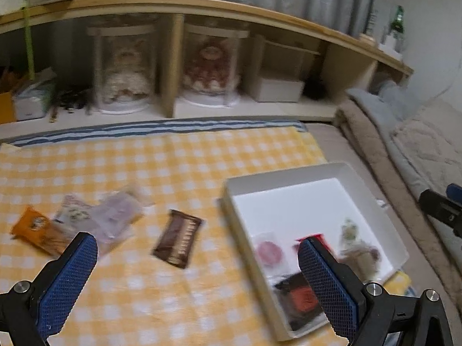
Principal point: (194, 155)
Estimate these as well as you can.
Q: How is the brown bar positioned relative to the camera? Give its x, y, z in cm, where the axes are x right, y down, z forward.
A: (-2.7, 10.9, 35.2)
